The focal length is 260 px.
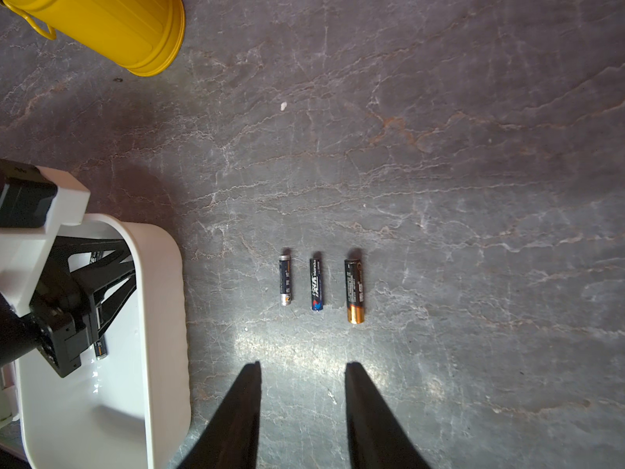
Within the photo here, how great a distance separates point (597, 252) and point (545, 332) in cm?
6.2

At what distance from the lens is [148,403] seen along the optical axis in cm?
20.6

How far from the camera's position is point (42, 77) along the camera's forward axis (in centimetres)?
30.7

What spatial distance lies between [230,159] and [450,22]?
209 mm

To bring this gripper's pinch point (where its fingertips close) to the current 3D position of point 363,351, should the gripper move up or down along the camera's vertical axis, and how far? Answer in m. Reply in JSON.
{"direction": "down", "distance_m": 0.046}

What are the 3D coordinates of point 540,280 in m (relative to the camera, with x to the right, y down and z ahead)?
(0.165, 0.031, 0.201)

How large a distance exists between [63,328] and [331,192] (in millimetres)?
222

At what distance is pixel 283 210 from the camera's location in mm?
243

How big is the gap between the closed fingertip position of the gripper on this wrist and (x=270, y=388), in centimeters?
18.6

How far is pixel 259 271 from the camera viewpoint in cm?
25.2

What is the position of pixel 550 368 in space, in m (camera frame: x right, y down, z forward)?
(0.172, 0.090, 0.202)

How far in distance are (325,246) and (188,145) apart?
17.1 centimetres

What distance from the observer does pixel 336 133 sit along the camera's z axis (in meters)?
0.228

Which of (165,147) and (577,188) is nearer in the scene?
(577,188)

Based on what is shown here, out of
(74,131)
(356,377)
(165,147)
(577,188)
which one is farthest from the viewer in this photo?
(74,131)

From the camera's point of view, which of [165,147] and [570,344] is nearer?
[570,344]

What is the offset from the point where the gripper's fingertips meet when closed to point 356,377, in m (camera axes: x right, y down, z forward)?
(0.018, -0.006, -0.011)

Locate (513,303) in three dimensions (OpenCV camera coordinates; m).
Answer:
(0.149, 0.047, 0.205)

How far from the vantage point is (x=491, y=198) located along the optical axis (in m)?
0.205

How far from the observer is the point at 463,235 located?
0.210 meters

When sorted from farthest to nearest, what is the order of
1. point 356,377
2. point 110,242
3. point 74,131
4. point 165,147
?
1. point 74,131
2. point 165,147
3. point 110,242
4. point 356,377

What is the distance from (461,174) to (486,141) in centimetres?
2.7

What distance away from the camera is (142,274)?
20.4cm

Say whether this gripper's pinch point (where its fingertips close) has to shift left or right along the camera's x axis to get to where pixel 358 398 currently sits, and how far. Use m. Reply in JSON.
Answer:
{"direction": "right", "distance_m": 0.018}

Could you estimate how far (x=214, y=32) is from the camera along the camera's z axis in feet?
0.819

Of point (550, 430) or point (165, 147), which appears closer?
point (550, 430)

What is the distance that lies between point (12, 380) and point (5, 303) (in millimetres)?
284
